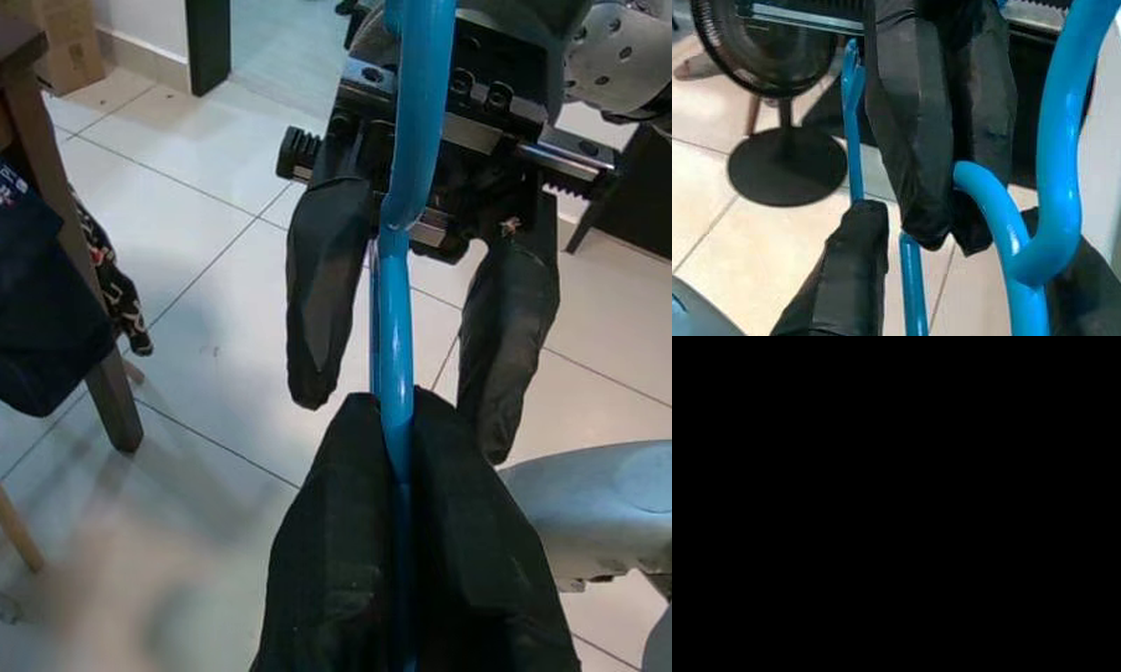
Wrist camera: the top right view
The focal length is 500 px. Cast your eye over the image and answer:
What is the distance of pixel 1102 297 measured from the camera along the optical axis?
2.78 inches

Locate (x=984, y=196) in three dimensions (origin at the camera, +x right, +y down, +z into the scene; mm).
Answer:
(15, 5, 87)

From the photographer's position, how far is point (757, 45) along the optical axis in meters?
1.001

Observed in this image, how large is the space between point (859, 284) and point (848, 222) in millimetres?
17

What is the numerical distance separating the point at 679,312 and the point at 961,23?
273 mm

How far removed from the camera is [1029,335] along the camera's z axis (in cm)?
6.7

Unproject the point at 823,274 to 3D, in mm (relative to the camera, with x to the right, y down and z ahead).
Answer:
(-11, 16, 78)

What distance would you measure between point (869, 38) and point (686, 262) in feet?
3.609

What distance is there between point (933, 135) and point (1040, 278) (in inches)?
1.64

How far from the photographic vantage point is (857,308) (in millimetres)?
73

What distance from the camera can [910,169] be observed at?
3.96 inches

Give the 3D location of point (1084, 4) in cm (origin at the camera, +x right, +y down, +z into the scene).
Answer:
(2.3, -2.0, 6.1)

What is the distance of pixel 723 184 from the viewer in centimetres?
127.6

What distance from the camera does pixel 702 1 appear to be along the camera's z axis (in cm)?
96.1

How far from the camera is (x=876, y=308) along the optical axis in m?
0.076

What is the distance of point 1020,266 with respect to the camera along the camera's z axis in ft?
0.240
